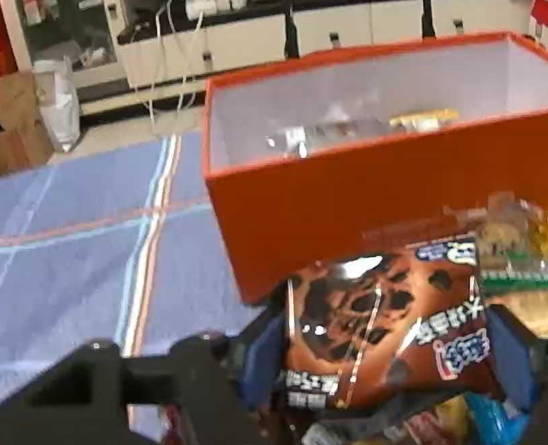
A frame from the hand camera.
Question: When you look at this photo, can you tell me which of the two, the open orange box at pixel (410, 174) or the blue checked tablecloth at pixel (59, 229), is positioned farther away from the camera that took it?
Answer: the blue checked tablecloth

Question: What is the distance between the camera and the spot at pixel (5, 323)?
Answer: approximately 0.375 m

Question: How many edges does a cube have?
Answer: Twelve edges.

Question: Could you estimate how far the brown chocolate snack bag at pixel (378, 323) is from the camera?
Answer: approximately 0.131 m

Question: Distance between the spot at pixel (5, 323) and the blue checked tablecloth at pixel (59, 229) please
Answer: approximately 0.121 m

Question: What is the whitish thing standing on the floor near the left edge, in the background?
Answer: It looks like a white plastic bag.

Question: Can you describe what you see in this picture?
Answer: A gripper is holding a shiny brown snack packet in front of an open orange box on a blue tablecloth with striped lines, with more packets nearby and cabinets in the background.

